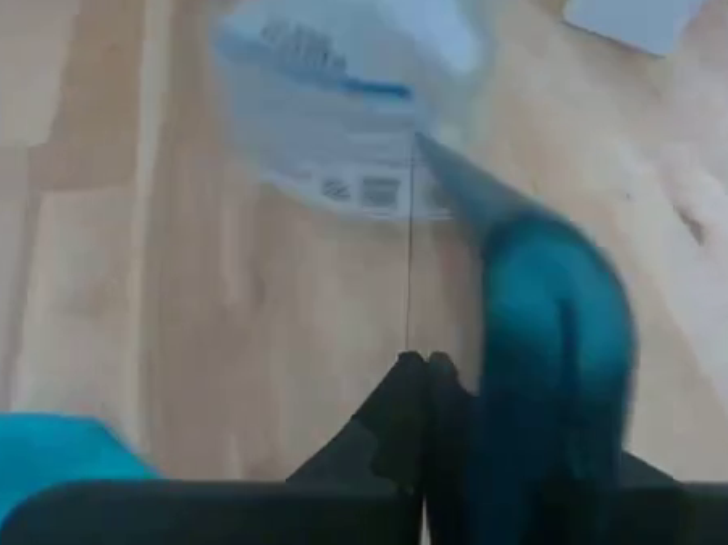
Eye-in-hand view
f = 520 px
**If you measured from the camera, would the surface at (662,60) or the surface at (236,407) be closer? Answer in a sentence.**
The surface at (236,407) sits closer.

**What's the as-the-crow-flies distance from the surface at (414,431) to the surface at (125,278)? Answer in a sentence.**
I get 0.221 m.

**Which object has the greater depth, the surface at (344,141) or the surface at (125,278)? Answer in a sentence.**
It's the surface at (344,141).

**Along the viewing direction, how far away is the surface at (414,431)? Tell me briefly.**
Looks like 0.070 m.

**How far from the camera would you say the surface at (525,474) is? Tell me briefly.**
0.062 m.

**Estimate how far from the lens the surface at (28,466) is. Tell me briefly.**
Roughly 0.199 m from the viewpoint.

